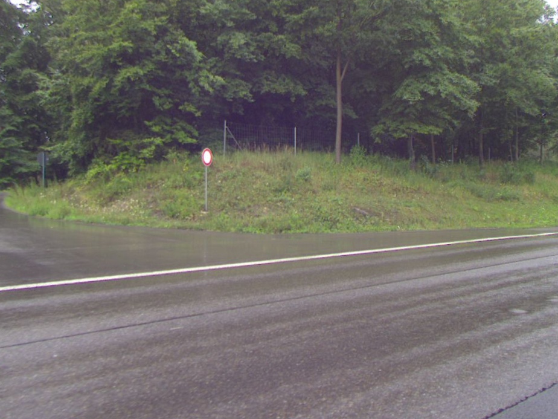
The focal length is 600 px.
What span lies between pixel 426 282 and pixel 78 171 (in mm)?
25405

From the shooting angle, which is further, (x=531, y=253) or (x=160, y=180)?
(x=160, y=180)

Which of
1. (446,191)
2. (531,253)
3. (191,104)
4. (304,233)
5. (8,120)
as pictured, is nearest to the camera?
(531,253)

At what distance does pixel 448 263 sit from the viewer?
485 inches

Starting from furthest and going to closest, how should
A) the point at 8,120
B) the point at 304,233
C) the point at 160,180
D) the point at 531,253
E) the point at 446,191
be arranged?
the point at 8,120 → the point at 446,191 → the point at 160,180 → the point at 304,233 → the point at 531,253

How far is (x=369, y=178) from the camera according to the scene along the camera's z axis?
84.9 feet

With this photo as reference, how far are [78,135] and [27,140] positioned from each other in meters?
27.0

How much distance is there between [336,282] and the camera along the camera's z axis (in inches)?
377

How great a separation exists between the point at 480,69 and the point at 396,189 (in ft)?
45.9

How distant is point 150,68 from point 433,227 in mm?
12447

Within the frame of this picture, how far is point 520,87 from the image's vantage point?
34530mm

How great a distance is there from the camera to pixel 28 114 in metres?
49.1

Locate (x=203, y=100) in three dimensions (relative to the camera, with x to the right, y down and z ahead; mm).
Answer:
(-3317, -4524, 25599)

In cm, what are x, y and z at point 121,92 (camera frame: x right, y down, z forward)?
(-697, -496, 2584)

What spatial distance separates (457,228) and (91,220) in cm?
1320

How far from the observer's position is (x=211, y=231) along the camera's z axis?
19.3 metres

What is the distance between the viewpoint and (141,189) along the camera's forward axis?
76.0 feet

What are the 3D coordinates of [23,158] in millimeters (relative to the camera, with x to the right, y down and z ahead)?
(-21127, -4047, 47915)

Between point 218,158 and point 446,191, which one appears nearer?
point 218,158

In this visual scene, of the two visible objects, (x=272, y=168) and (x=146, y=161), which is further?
(x=146, y=161)

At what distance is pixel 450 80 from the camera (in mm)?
28903

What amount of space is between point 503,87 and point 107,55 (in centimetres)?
2196

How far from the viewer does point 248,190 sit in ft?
72.6
